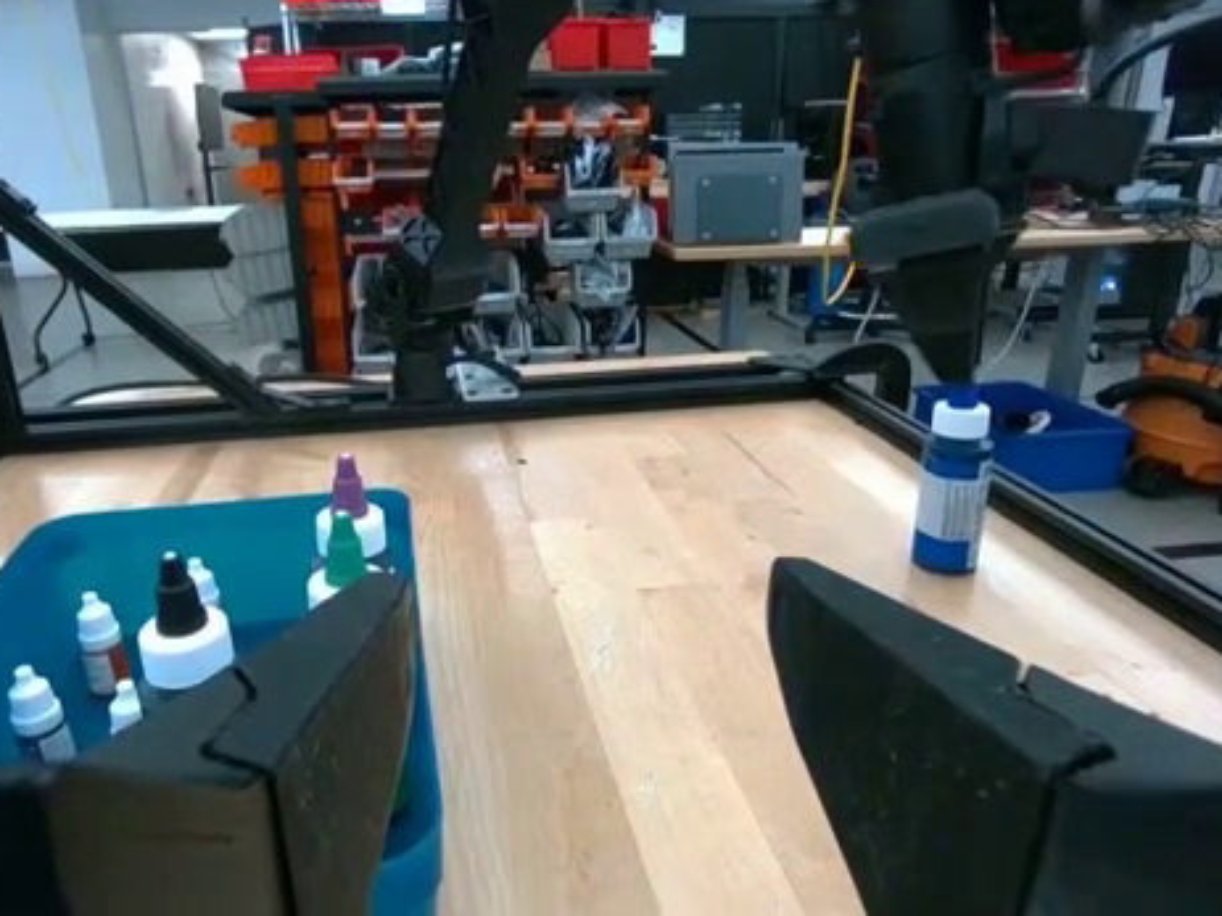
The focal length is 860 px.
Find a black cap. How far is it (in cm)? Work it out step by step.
Position in the image: (183, 621)
Edge pixels: (182, 563), (182, 634)
Size in the image = 634 - 563 = 71 px
Real size ~ 2.2 cm
Depth = focal length * real size / size in the image = 860 * 2.2 / 71 = 26.6 cm
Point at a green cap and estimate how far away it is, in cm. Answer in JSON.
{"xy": [341, 547], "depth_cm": 29.1}
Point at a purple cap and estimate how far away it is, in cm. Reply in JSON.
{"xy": [347, 481], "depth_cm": 33.8}
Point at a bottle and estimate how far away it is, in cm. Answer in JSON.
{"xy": [959, 444], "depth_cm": 45.3}
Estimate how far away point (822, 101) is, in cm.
372.5
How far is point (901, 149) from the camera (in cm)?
40.4
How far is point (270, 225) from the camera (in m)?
2.679
